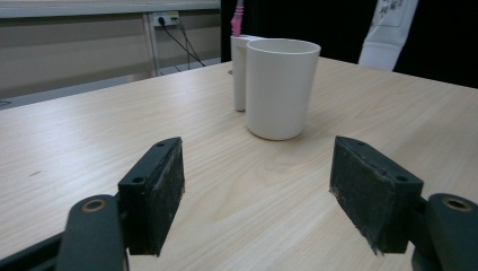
Tell me if the cup would slide into a 36 millimetres opening without touching the sides. Yes or no?
Answer: no
Whats the length of the cup
Roughly is fine.
Answer: 118 millimetres
